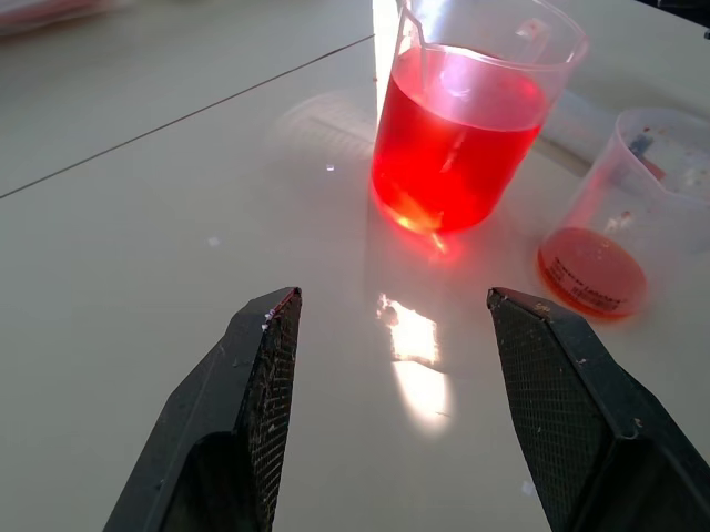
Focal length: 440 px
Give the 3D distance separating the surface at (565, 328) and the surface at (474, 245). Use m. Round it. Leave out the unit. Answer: 0.19
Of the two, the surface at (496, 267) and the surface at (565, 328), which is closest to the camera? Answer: surface at (565, 328)
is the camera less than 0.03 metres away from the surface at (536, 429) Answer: No.
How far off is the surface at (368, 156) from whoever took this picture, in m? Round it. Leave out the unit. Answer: 0.30
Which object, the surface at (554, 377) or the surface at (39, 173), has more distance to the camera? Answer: surface at (39, 173)
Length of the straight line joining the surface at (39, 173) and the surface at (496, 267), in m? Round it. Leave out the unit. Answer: 0.26
